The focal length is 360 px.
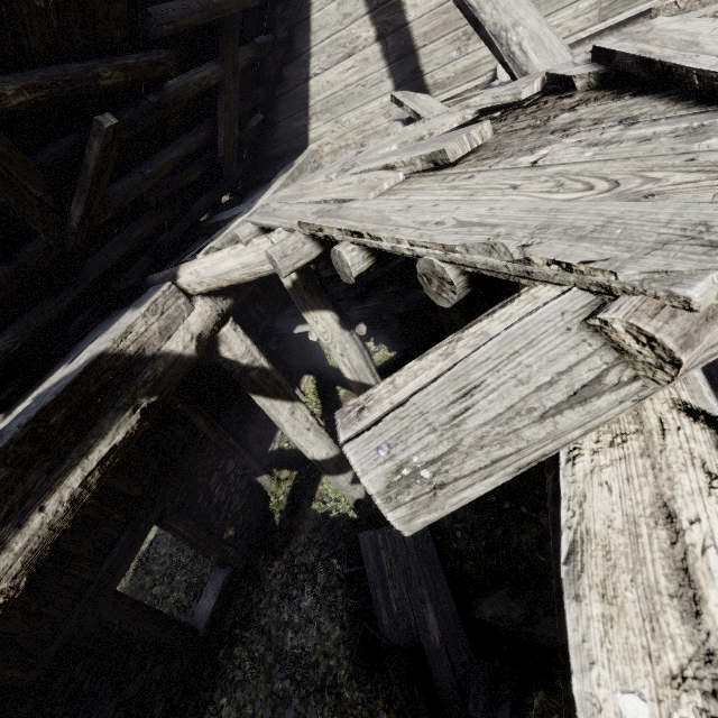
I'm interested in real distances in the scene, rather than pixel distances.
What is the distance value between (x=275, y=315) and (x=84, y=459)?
682cm

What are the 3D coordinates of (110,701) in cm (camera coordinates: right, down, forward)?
(-380, 524, 549)

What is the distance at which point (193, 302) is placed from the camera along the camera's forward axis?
4.41 metres

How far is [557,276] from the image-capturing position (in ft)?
3.27

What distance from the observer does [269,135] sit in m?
7.36

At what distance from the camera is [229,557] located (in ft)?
25.0

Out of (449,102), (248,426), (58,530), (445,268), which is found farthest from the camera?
(248,426)

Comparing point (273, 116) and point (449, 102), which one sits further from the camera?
point (273, 116)

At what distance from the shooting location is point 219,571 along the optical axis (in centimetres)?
765

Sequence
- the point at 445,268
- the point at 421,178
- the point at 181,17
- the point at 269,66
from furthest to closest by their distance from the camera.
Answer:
the point at 269,66
the point at 181,17
the point at 421,178
the point at 445,268

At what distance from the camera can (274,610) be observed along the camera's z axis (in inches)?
305

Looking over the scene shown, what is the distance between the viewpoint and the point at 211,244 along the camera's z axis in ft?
15.5

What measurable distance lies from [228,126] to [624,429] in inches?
246

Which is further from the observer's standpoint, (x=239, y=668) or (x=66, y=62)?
(x=239, y=668)

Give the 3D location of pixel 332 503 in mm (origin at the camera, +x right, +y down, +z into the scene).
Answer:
(-569, 3114, 7754)

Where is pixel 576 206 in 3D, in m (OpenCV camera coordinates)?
(0.72, -0.51, 1.19)

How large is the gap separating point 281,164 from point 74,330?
5.17 metres

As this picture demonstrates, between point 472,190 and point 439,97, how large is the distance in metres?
5.74

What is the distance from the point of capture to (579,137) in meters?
1.75

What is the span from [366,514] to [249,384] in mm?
4023

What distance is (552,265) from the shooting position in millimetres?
1004

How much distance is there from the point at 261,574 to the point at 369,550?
10.4ft

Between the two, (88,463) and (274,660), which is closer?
(88,463)
